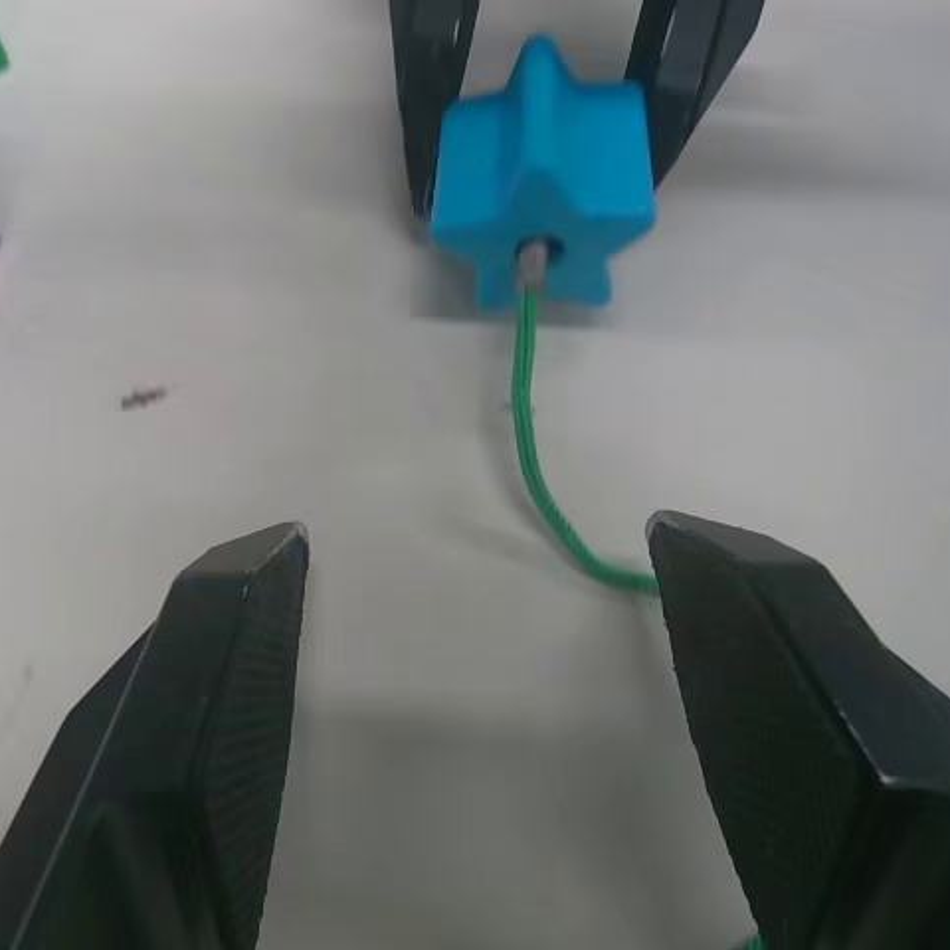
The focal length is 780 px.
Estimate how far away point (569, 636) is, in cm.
10.6
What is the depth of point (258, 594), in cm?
7.4
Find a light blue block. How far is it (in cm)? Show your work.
Pixel: (543, 159)
Edges: (438, 172), (650, 172)
Apparent size = 650 − 438 = 212 px
Actual size ≈ 3.1 cm
Distance from the camera = focal length × actual size / apparent size = 780 × 3.1 / 212 = 11.4 cm
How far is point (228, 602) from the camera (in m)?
0.07
